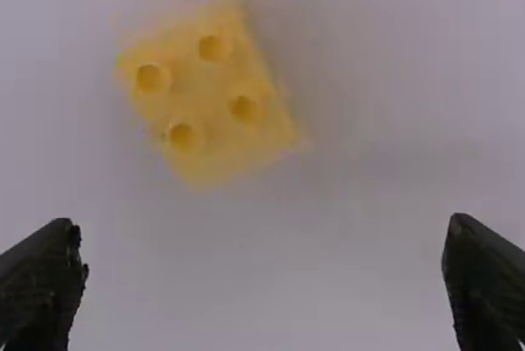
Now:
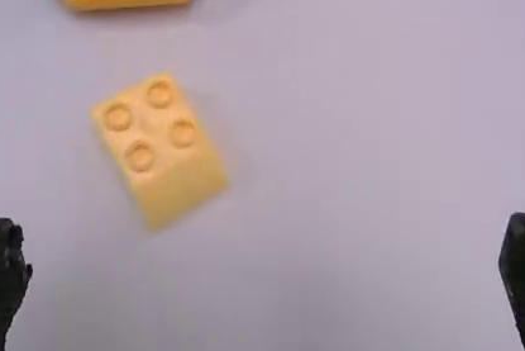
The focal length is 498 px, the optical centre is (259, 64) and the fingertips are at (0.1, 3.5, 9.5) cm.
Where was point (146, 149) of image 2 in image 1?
[191, 118]
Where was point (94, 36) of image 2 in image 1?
out of view
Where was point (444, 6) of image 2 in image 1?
out of view
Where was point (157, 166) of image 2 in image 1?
[205, 136]
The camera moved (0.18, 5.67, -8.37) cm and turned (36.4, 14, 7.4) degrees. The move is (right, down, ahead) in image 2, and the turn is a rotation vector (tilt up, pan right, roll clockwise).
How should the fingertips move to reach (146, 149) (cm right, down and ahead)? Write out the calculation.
In image 1: (191, 118)
Lens distortion: small
With the camera's turn undone = (191, 118) rotated by (-36.4, -14, -7.4) degrees = (42, 572)
Shift in y = 572 − 149 = 423 px
Pixels from centre = 572 − 64 = 508 px
Depth = (focal length × move down − pixels from centre × move ahead) / shift = (498 × 5.67 − 508 × (-8.37)) / 423 = (2823.66 − (-4251.96)) / 423 = 7075.62 / 423 = 16.7 cm
Right of the camera = (x − centre x) × depth / focal length = (146 − 259) × 16.7 / 498 = -3.8 cm
Down from the camera = (y − centre y) × depth / focal length = (149 − 64) × 16.7 / 498 = 2.9 cm
Offset = (right, down, depth) − fingertips = (-3.8, 2.9, 16.7) − (0.1, 3.5, 9.5) = (-3.9, -0.6, 7.2) cm
Would closing now pinch that exact spot? no
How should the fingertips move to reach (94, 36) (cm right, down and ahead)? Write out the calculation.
In image 1: out of view, so can't triangulate
Estimated depth ≈ 19.8 cm
Right of the camera = (x − centre x) × depth / focal length = (94 − 259) × 19.8 / 498 = -6.6 cm
Down from the camera = (y − centre y) × depth / focal length = (36 − 64) × 19.8 / 498 = -1.1 cm
Offset = (right, down, depth) − fingertips = (-6.6, -1.1, 19.8) − (0.1, 3.5, 9.5) = (-6.7, -4.6, 10.3) cm
Would closing now pinch that exact spot? no
